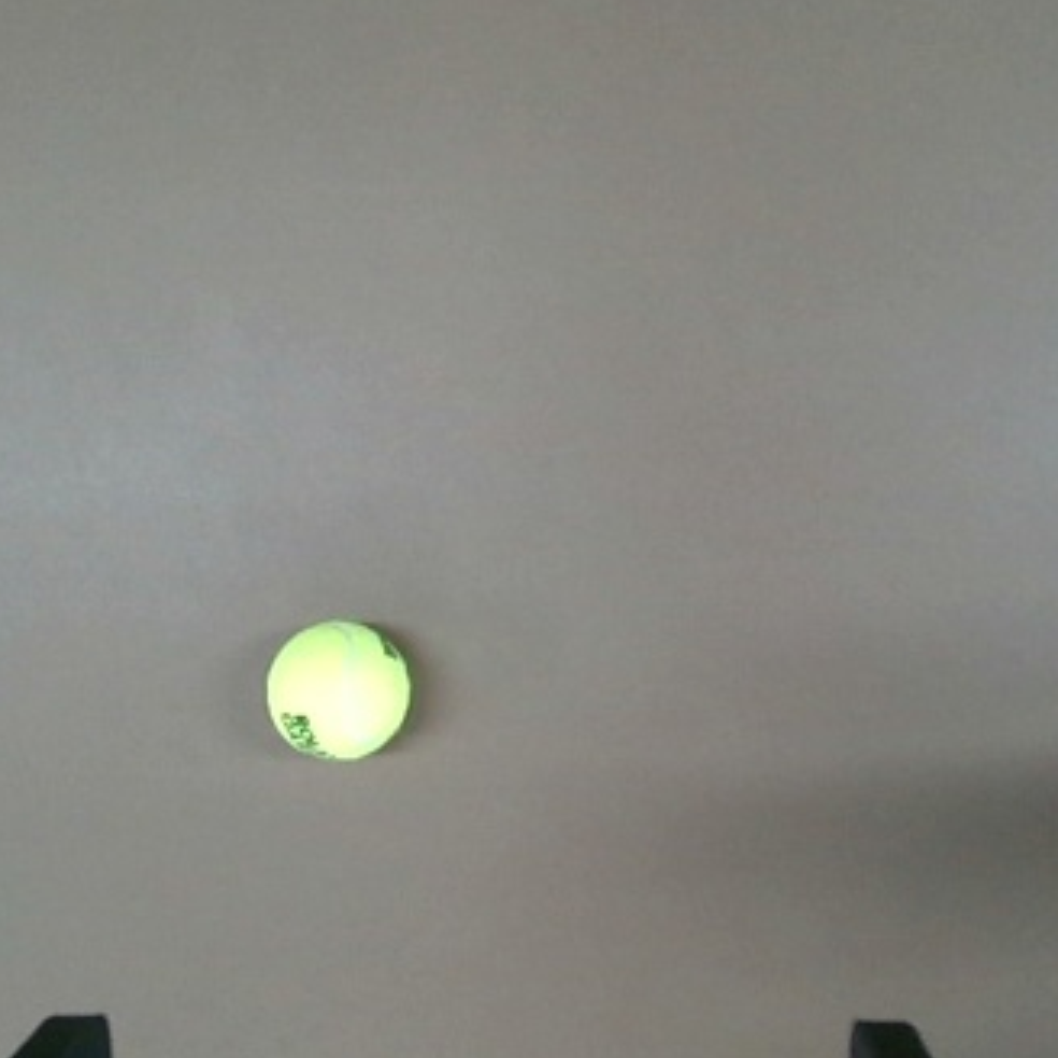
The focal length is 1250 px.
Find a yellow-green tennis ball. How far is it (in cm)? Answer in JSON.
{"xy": [337, 678], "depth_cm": 59.1}
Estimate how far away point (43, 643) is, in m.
0.643
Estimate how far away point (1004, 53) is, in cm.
62.6
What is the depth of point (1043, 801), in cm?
65.4
